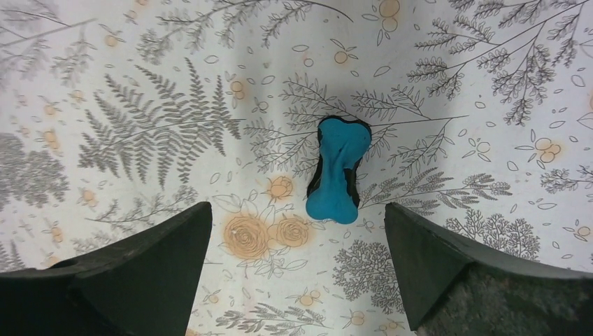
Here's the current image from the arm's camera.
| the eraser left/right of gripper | Right. |
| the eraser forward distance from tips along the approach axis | 5 centimetres. |
